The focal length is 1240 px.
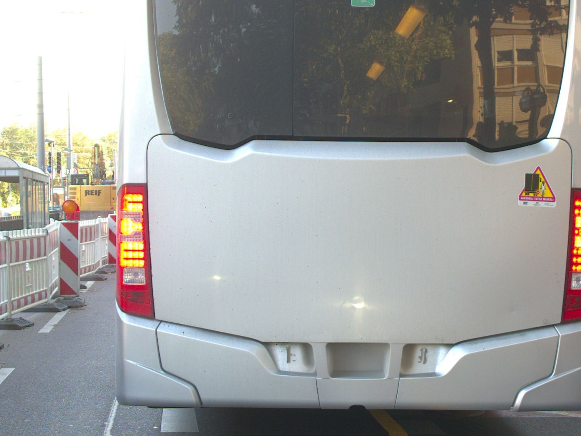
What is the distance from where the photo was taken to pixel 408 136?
248 inches

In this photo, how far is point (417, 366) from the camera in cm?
624

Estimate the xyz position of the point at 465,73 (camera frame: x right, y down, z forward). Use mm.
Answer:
(896, -733, 6356)

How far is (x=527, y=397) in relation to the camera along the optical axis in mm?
6293

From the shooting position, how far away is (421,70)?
6.26 m

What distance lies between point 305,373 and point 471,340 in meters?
0.86

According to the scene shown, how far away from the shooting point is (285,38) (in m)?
6.27

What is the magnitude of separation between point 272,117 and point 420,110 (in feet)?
2.44

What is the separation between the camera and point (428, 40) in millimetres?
6209

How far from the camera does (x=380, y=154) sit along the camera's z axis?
20.5ft

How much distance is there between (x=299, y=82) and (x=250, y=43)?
316 mm

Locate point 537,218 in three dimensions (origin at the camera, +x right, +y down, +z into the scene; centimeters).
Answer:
(125, 0, 630)

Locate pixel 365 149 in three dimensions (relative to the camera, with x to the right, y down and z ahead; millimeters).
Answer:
(378, -343, 6304)

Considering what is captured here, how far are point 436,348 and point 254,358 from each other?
3.01 ft

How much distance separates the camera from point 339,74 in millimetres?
6280

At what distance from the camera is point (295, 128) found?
20.5 feet

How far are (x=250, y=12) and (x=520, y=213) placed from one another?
170 centimetres

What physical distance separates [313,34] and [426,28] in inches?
22.5
